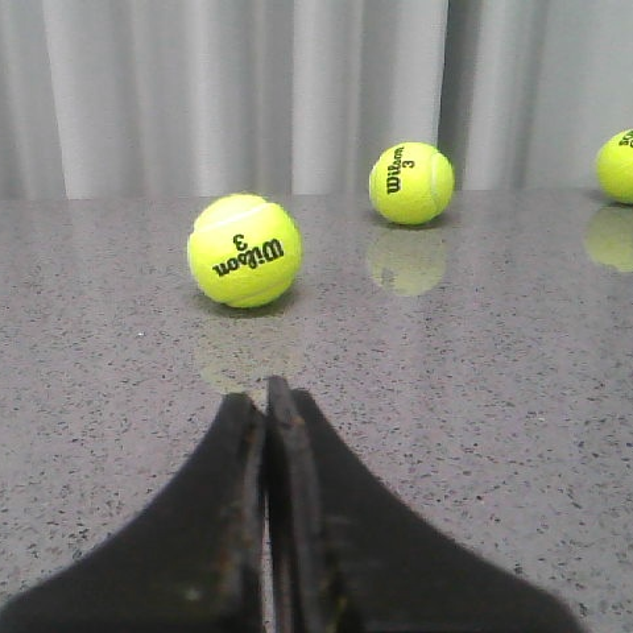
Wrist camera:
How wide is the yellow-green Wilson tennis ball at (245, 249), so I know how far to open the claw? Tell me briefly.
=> roughly 6.3cm
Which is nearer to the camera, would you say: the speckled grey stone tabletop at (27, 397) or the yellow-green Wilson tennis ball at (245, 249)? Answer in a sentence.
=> The nearer one is the speckled grey stone tabletop.
